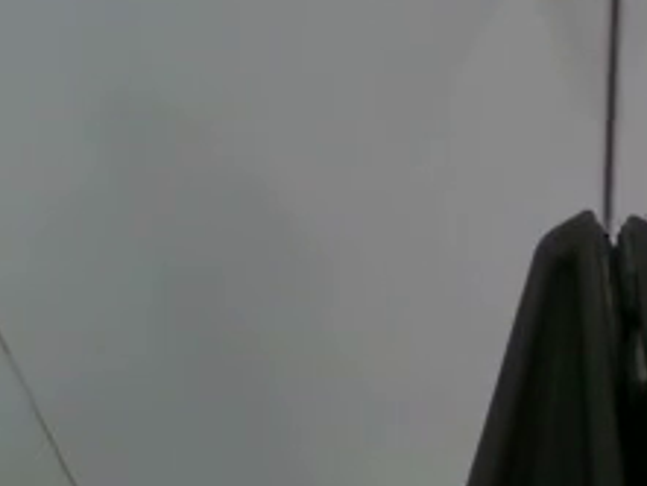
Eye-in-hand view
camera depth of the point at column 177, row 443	68 cm
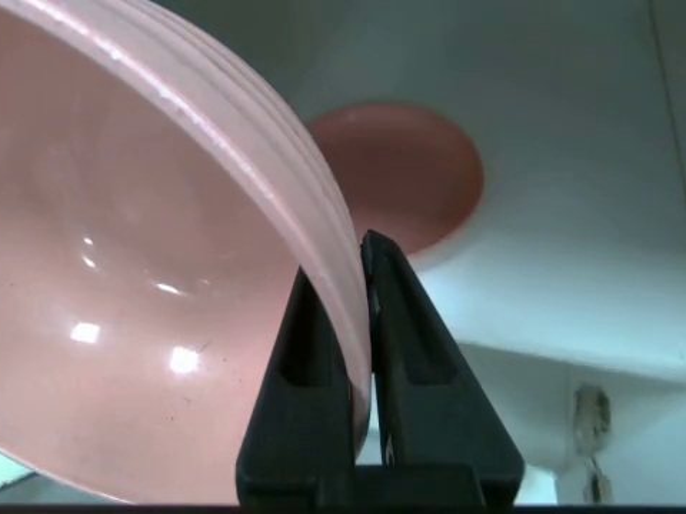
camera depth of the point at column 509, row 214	32 cm
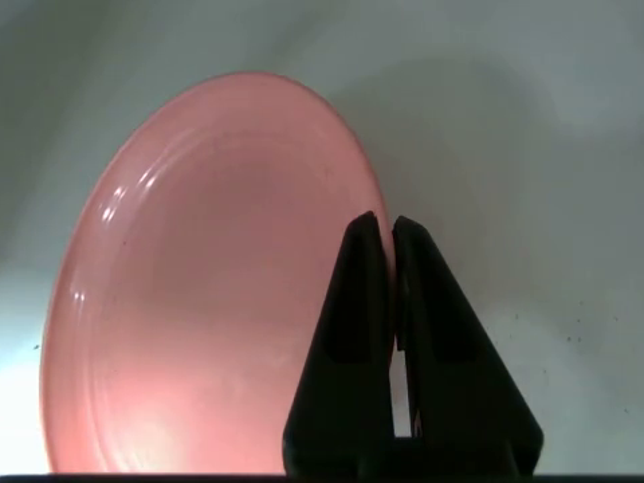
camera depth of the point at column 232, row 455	15 cm
